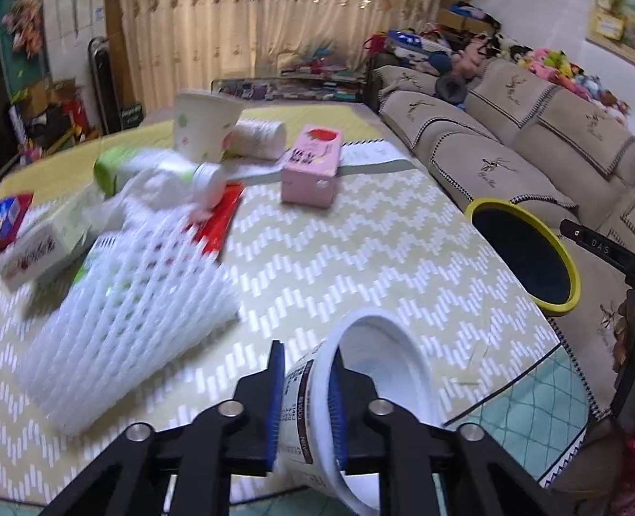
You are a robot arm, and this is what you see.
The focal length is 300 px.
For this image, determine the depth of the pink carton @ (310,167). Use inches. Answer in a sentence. In camera coordinates, the pink carton @ (310,167) has a depth of 11.0 in.
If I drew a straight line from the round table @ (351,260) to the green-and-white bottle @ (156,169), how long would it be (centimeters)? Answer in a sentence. Taking depth into account, the round table @ (351,260) and the green-and-white bottle @ (156,169) are 17.8 cm apart.
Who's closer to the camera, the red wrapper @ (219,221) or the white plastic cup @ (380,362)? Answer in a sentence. Measured from the camera, the closer of the red wrapper @ (219,221) and the white plastic cup @ (380,362) is the white plastic cup.
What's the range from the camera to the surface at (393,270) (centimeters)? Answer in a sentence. The camera is separated from the surface at (393,270) by 25.1 cm.
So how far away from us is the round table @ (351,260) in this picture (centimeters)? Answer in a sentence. The camera is separated from the round table @ (351,260) by 25.2 cm.
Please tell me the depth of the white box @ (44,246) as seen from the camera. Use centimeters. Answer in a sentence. From the viewpoint of this photo, the white box @ (44,246) is 14.6 cm away.
